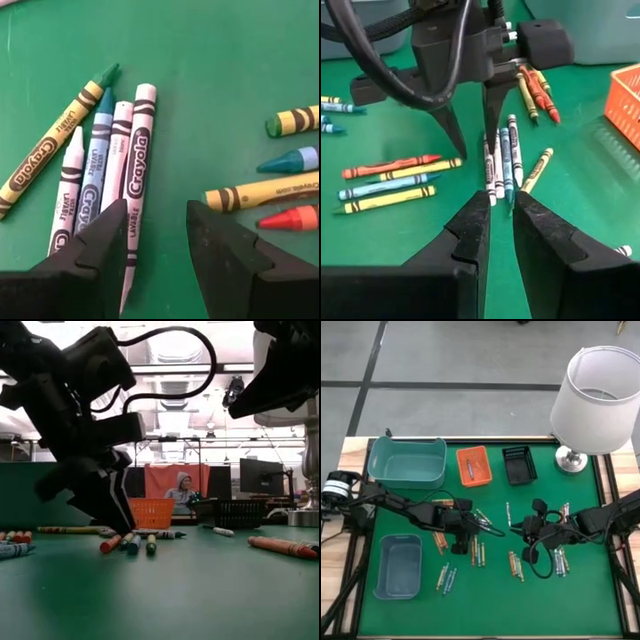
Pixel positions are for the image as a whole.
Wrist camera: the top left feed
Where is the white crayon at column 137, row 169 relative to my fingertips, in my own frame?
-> Left by 0.3 inches; up by 0.5 inches; forward by 0.5 inches
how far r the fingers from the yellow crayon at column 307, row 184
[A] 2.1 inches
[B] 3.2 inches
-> [A]
